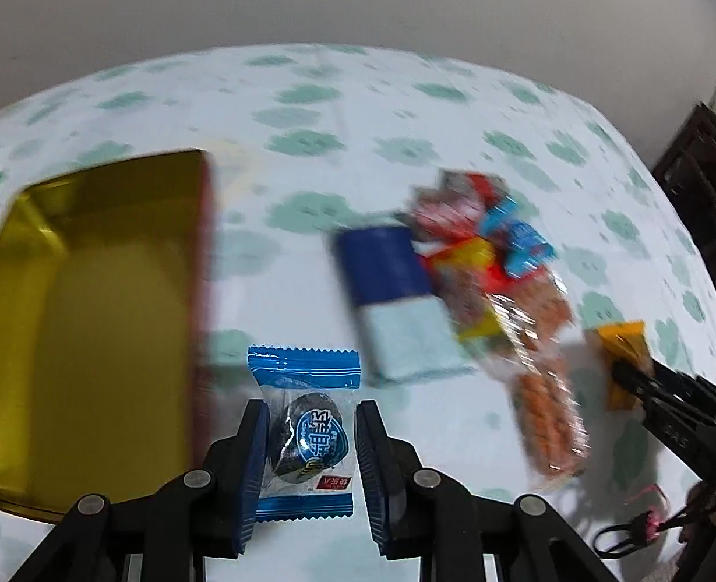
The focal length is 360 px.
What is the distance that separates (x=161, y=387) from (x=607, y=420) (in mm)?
318

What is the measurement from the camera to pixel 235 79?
37.3 cm

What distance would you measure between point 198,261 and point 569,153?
477 mm

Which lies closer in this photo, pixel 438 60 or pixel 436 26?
pixel 438 60

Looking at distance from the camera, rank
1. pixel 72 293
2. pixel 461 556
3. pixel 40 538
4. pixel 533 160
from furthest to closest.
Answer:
pixel 533 160 > pixel 72 293 > pixel 40 538 > pixel 461 556

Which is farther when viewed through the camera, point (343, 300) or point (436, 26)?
point (436, 26)

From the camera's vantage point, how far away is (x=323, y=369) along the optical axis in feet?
0.405

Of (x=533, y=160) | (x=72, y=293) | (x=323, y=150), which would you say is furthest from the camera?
(x=533, y=160)

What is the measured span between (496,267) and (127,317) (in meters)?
0.258

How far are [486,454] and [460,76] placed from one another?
0.513 metres

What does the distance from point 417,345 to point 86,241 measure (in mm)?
258

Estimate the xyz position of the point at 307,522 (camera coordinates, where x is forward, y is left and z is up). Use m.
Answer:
(0.160, 0.023, -0.121)

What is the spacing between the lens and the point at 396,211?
28.2cm

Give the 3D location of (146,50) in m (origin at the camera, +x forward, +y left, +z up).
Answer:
(0.723, 0.566, 0.711)

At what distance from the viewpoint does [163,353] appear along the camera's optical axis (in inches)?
7.62

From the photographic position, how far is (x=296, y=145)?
309mm

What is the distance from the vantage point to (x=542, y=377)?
20.8 cm

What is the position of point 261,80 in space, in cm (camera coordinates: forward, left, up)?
(37.6, 10.9, 26.2)

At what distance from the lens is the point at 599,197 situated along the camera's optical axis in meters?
0.367

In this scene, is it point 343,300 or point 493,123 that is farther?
point 493,123

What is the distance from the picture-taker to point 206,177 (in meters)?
0.207

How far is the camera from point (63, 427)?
0.508ft

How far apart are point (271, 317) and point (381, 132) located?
22.9 centimetres
